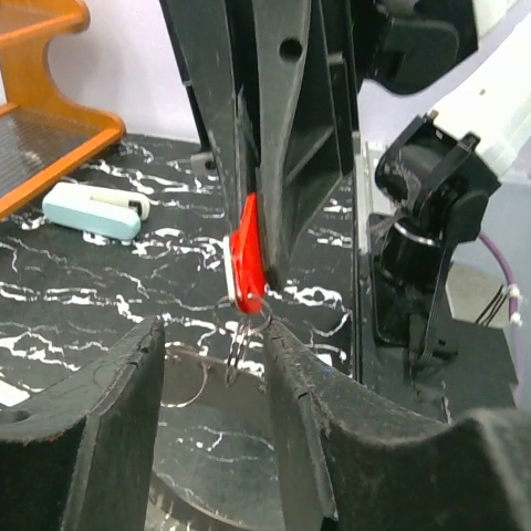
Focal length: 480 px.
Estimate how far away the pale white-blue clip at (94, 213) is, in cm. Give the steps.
Real span ≈ 5.1 cm
Endpoints: (92, 233), (98, 187)
Span in pixels = √((98 - 92)² + (233 - 187)²) = 46 px
Distance = focal length × real span / span in pixels = 480 × 5.1 / 46 = 53.2 cm
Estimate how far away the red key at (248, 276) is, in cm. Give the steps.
Real span ≈ 3.4 cm
Endpoints: (242, 212), (252, 314)
Span in pixels = √((252 - 242)² + (314 - 212)²) = 102 px
Distance = focal length × real span / span in pixels = 480 × 3.4 / 102 = 16.0 cm
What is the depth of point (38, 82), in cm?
63.9
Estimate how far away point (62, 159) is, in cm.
56.6
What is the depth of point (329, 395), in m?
0.085
